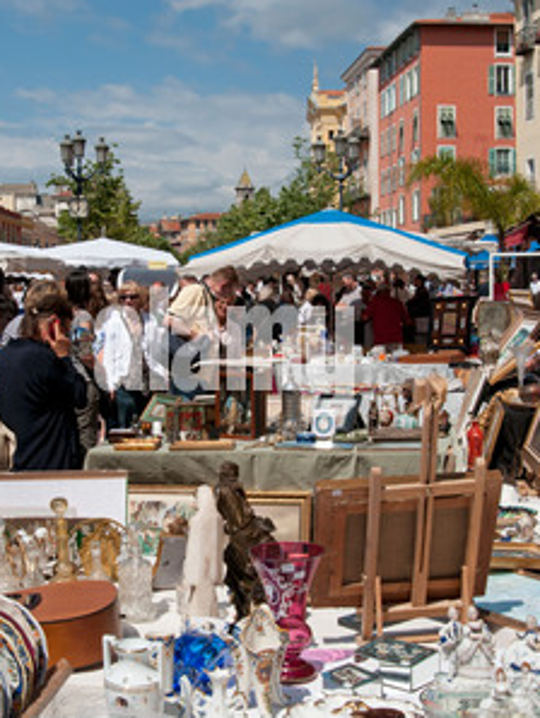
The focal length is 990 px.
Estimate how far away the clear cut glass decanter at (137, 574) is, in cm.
302.9
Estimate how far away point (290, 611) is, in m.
2.553
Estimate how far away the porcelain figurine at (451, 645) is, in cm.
239.1
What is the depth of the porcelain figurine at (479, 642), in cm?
226.6
